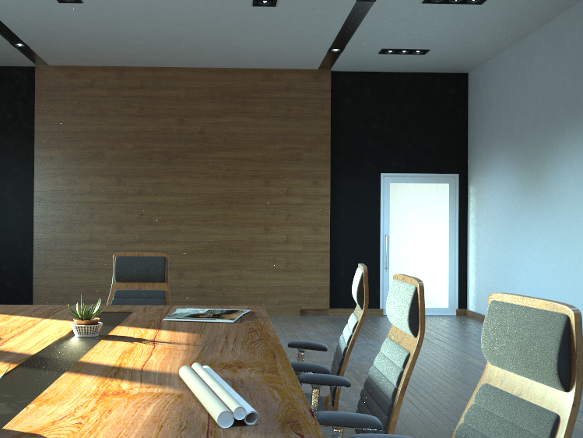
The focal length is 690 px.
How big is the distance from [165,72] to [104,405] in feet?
29.1

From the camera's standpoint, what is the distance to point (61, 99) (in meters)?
10.1

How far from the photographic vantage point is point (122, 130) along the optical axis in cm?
1018

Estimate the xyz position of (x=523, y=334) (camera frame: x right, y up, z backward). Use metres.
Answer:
(0.60, -0.30, -1.81)

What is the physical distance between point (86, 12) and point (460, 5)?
411cm

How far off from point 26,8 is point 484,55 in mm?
6031

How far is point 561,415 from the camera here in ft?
5.47

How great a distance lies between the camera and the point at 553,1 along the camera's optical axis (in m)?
7.48

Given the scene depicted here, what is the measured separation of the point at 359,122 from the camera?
10.6 metres

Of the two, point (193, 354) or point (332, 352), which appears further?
point (332, 352)

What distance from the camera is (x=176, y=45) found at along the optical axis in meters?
9.06

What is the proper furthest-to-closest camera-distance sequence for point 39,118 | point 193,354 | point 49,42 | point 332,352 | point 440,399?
point 39,118 → point 49,42 → point 332,352 → point 440,399 → point 193,354

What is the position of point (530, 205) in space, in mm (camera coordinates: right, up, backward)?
(2896, 165, -8578)

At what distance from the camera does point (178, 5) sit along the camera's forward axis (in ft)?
24.4

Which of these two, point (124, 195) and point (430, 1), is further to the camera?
point (124, 195)

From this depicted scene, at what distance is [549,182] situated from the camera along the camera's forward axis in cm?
810

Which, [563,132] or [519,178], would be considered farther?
[519,178]

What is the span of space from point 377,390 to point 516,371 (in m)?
0.85

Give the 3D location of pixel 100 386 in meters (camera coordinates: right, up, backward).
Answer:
(-0.60, -0.53, -2.13)

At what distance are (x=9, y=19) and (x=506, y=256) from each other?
687 centimetres

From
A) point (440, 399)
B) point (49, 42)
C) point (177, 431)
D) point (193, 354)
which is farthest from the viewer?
point (49, 42)

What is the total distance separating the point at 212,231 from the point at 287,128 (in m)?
1.93

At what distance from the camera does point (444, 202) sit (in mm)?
10747
